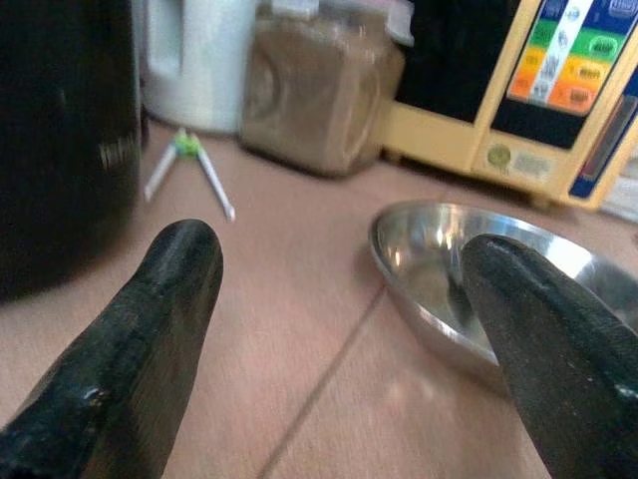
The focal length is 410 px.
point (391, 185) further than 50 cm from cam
No.
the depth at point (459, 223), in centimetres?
25 cm.
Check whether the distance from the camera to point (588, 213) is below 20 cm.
No.
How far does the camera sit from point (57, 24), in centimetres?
13 cm.
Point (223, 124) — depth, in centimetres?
37 cm.
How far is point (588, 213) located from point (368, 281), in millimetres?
338 mm.
